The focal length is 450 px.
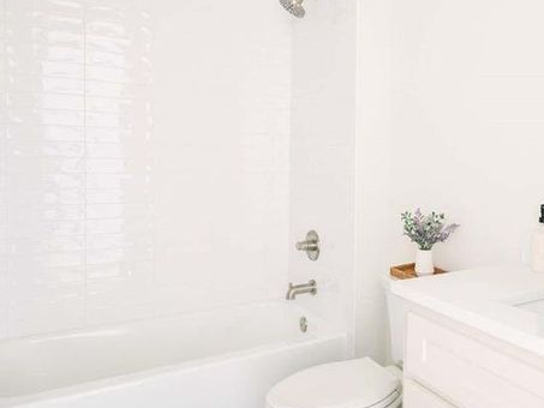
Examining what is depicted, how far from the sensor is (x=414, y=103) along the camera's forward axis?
1.96 meters

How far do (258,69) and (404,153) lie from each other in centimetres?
96

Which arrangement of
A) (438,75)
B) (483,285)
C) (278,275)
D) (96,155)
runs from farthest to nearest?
(278,275) > (96,155) > (438,75) > (483,285)

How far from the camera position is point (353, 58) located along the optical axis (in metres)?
2.02

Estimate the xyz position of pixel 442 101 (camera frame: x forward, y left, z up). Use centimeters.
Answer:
(181, -71, 42)

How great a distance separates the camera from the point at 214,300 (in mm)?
2418

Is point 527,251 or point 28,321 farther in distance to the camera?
point 28,321

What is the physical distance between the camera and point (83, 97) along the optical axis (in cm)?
213

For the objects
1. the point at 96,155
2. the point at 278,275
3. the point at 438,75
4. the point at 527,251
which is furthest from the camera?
the point at 278,275

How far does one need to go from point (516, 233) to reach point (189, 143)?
1.59m

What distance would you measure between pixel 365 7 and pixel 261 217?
3.91ft

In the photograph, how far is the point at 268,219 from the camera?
8.34 ft

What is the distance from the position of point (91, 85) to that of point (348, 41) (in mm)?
1211

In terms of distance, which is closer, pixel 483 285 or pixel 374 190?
pixel 483 285

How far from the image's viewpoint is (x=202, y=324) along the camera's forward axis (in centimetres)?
232

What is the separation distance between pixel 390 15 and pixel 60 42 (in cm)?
151

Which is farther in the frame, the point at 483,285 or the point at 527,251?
the point at 527,251

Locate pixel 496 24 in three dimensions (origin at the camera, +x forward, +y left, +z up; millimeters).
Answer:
(1575, -807, 640)

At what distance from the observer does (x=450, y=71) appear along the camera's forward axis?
69.8 inches

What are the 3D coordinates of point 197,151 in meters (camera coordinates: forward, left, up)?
(2.36, 0.38, 0.27)

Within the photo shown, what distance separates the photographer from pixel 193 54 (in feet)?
7.67

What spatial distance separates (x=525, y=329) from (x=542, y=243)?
22.0 inches

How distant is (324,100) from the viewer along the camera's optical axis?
2.24m
